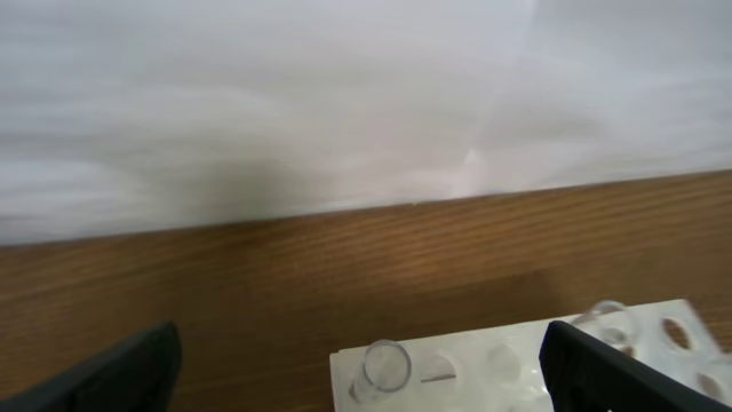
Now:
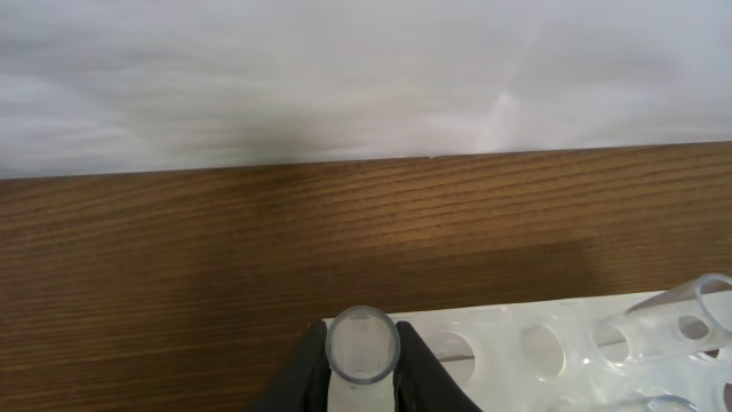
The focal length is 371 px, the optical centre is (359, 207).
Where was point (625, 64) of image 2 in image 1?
[564, 126]
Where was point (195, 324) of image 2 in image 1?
[221, 363]
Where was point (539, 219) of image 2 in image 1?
[508, 253]
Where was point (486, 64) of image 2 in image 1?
[454, 132]
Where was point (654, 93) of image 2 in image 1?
[592, 145]
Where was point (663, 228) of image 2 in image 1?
[611, 255]
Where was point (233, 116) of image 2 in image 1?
[246, 181]
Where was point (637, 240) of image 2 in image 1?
[590, 268]
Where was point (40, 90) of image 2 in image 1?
[87, 171]
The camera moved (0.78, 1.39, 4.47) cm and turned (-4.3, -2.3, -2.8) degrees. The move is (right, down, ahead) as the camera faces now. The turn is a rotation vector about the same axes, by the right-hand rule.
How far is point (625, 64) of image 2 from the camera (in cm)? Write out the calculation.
In image 1: (564, 126)
Lens distortion: small
With the camera's turn undone = (564, 126) rotated by (4.3, 2.3, 2.8) degrees = (593, 105)
Shift in y = 105 - 64 = 41 px
Pixels from centre = 105 - 207 = -102 px
Depth = (focal length * move down - pixels from centre * move ahead) / shift = (371 * 1.39 - (-102) * 4.47) / 41 = (515.69 - (-455.94)) / 41 = 971.63 / 41 = 23.7 cm
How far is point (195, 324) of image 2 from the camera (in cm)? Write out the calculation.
In image 1: (221, 363)
Lens distortion: small
With the camera's turn undone = (221, 363) rotated by (4.3, 2.3, 2.8) degrees = (235, 323)
Shift in x = 235 - 195 = 40 px
Pixels from centre = 235 - 359 = -124 px
Depth = (focal length * move right - pixels from centre * move ahead) / shift = (371 * 0.78 - (-124) * 4.47) / 40 = (289.38 - (-554.28)) / 40 = 843.66 / 40 = 21.1 cm
